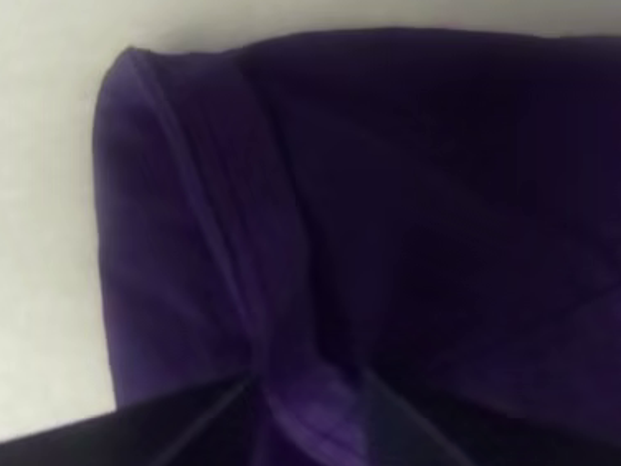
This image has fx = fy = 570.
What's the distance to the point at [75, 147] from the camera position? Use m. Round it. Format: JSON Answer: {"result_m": 0.13}
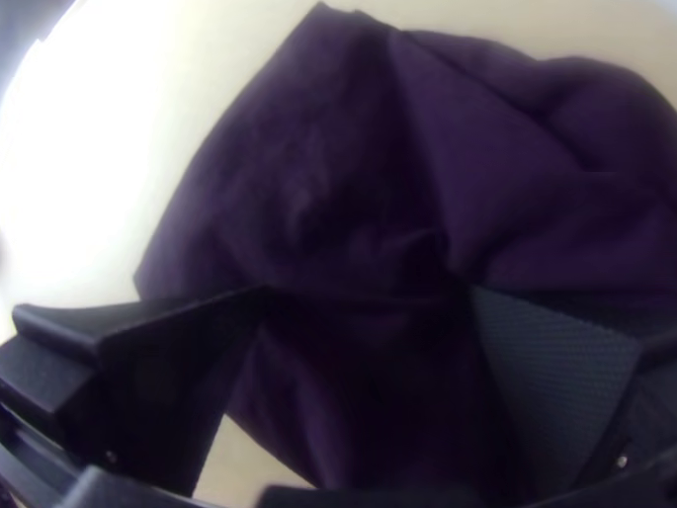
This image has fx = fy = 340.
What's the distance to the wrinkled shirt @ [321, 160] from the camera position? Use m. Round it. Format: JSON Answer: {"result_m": 0.12}
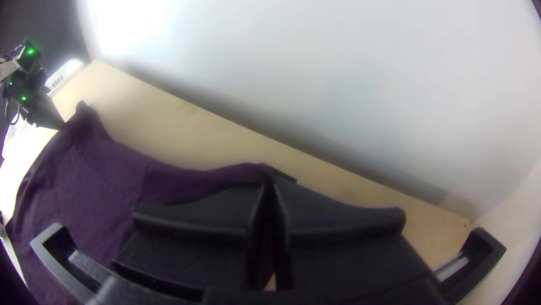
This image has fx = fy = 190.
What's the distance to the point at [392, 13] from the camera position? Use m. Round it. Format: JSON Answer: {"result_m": 0.18}
